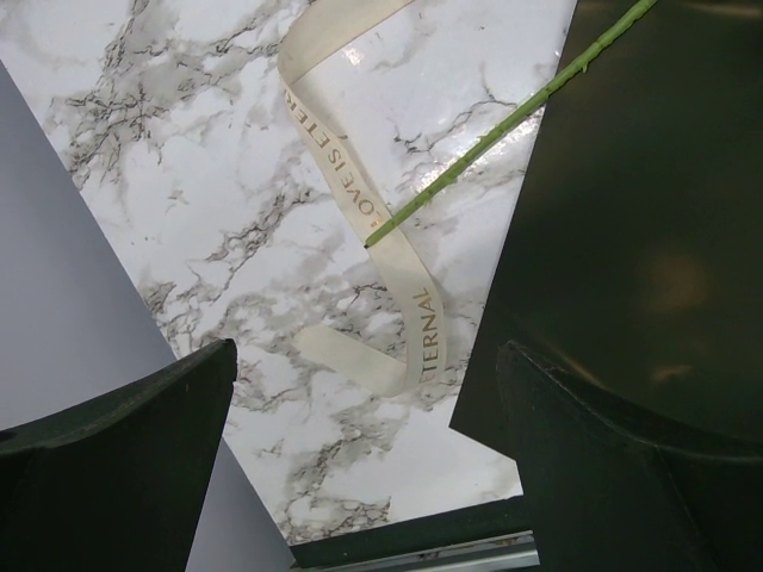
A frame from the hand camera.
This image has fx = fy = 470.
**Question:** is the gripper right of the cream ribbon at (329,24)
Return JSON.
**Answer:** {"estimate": true}

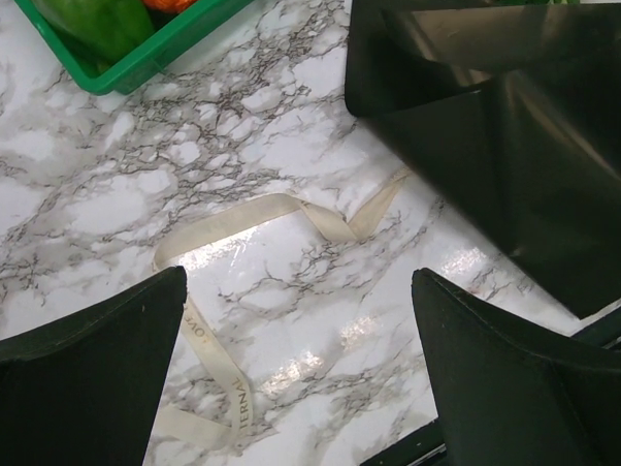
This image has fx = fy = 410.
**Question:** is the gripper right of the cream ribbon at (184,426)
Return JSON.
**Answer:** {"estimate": true}

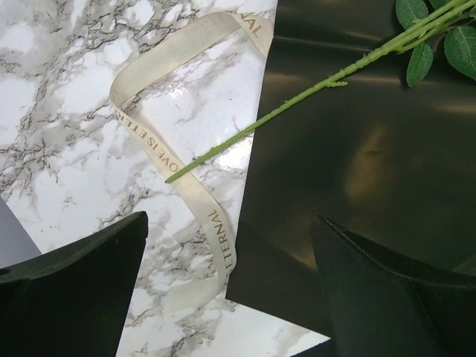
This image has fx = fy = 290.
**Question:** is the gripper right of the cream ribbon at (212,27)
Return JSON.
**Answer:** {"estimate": true}

